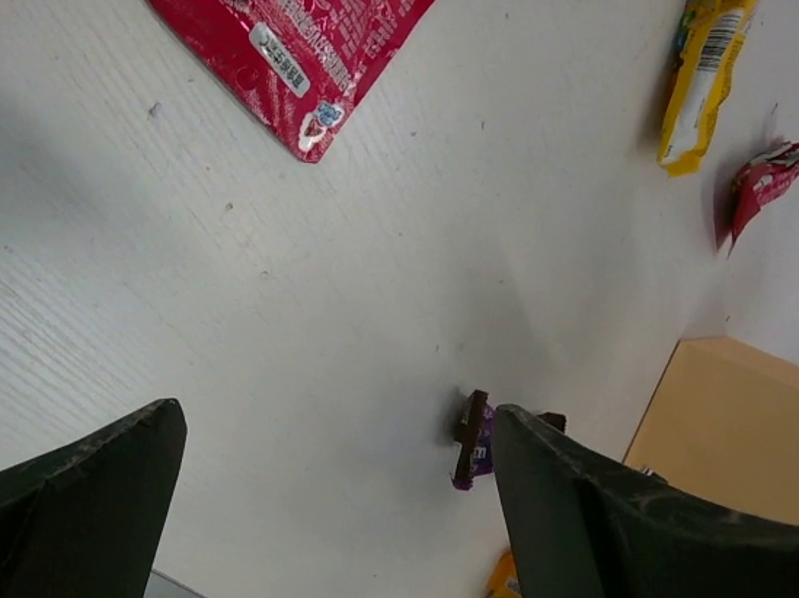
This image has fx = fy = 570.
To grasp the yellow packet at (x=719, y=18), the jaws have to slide right.
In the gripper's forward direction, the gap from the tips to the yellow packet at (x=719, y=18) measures 25.9 centimetres.
